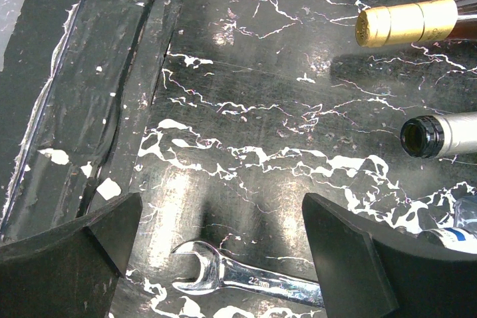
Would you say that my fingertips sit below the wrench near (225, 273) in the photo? no
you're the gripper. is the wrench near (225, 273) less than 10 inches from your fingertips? yes
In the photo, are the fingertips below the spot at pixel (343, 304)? no
